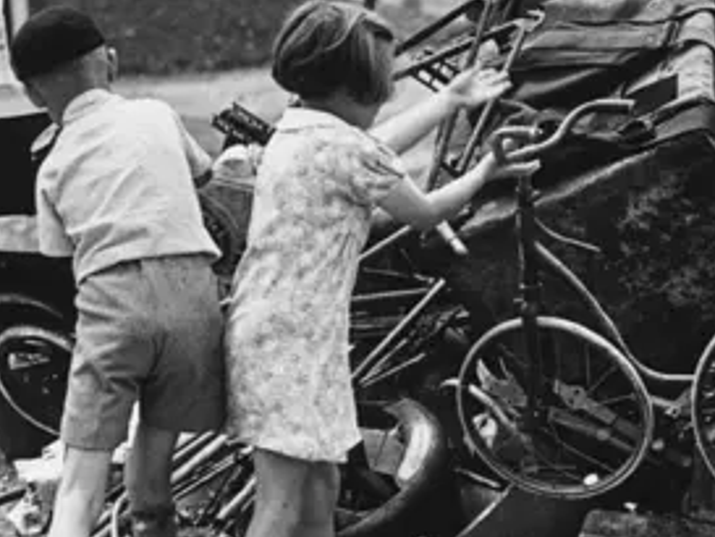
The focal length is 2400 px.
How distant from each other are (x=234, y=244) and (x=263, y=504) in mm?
2248

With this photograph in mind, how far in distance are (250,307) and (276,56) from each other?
0.60m

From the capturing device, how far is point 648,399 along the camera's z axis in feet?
20.7

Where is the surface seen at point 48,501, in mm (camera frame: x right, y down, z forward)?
(-958, 723, 7415)

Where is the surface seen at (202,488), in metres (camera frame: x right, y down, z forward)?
(-0.46, 0.66, 7.18)

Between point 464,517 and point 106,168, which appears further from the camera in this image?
point 464,517

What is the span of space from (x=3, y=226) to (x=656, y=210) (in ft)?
9.88

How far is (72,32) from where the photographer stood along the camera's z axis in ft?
19.2

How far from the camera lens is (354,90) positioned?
571 centimetres

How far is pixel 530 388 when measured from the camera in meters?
6.51

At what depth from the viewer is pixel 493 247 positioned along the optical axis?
6769 mm

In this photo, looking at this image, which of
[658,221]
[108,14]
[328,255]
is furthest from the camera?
[108,14]

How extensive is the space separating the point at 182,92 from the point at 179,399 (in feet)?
49.4

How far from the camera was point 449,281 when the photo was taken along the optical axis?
22.6ft

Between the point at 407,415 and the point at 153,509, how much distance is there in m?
1.25

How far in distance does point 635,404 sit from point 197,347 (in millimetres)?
1450

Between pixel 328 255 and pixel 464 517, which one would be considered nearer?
pixel 328 255

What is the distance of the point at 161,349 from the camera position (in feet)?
18.8

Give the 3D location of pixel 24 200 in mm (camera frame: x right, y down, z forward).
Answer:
(-1167, -239, 8413)

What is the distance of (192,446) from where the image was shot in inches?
286

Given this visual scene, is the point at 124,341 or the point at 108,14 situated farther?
the point at 108,14

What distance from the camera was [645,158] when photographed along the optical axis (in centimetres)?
667

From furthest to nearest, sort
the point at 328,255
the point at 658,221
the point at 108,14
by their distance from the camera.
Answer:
the point at 108,14 > the point at 658,221 > the point at 328,255
